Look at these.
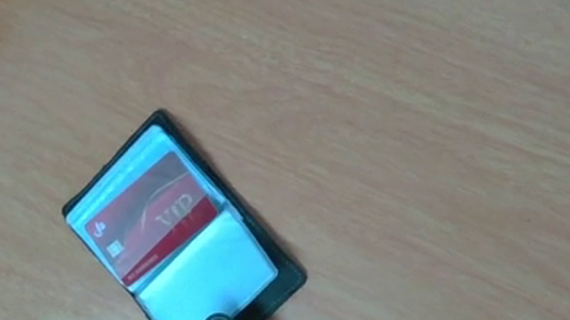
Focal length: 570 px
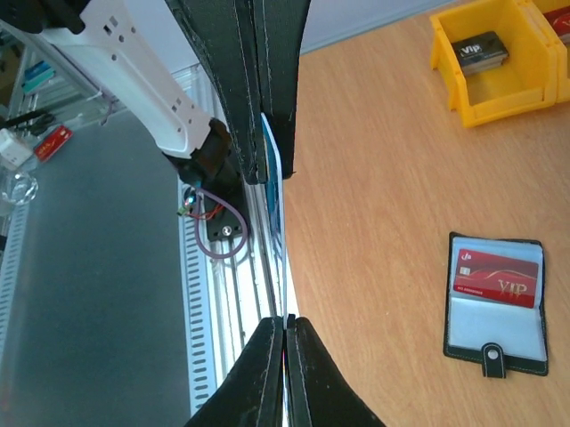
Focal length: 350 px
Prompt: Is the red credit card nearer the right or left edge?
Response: right

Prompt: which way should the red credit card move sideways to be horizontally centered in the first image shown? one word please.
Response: right

